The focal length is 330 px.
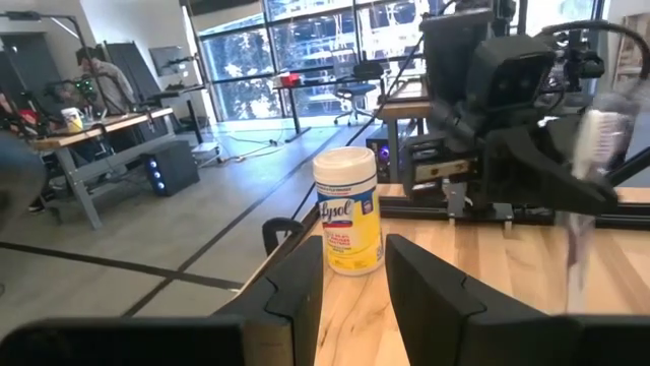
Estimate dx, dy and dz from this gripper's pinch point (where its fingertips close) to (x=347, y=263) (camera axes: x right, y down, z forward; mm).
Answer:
(27, 118, 473)

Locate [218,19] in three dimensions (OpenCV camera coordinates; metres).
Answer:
(-1.721, -2.643, 5.188)

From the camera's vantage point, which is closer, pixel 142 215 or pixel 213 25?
pixel 142 215

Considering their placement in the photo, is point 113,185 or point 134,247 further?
point 113,185

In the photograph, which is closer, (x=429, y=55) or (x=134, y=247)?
(x=429, y=55)

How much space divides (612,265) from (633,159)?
0.19 metres

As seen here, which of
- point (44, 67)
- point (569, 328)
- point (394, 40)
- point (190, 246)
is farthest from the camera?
point (394, 40)

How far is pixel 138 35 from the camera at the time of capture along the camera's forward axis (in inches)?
179.67

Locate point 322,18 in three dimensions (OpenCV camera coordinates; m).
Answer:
(-0.067, -2.402, 4.697)

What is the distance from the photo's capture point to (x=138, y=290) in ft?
6.82

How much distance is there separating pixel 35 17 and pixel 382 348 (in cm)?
464.6

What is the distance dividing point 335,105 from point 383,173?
257.2 centimetres

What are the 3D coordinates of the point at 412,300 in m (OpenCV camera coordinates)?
(0.022, 0.029, 0.083)

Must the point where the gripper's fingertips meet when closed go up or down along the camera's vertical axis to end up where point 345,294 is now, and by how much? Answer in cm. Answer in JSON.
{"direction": "down", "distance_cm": 16.3}

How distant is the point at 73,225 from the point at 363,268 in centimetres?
364.2

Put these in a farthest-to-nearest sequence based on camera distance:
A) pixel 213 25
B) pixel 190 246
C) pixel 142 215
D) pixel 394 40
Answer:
pixel 213 25 → pixel 394 40 → pixel 142 215 → pixel 190 246

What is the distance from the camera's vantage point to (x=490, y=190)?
0.812 feet

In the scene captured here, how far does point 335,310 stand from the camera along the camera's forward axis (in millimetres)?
522

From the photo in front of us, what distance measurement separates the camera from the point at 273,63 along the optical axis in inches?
202.31

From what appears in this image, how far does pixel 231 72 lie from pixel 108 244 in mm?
3597

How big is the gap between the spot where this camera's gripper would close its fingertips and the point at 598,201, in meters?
0.17

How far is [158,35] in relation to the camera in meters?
4.87

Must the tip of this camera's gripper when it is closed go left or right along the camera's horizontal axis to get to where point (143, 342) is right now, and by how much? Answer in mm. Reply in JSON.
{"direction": "left", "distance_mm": 30}

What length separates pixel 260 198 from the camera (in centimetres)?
319.0

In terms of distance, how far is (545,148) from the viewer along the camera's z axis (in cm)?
23.4

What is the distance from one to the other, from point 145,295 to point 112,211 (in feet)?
5.78

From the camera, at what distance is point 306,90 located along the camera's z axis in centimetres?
504.7
